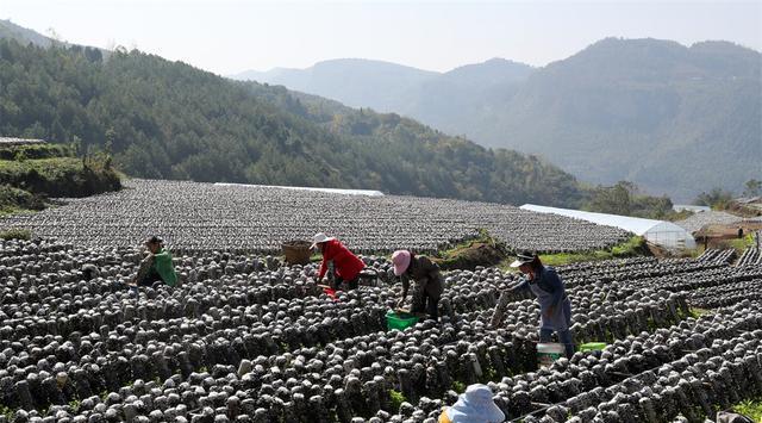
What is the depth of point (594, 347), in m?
12.500
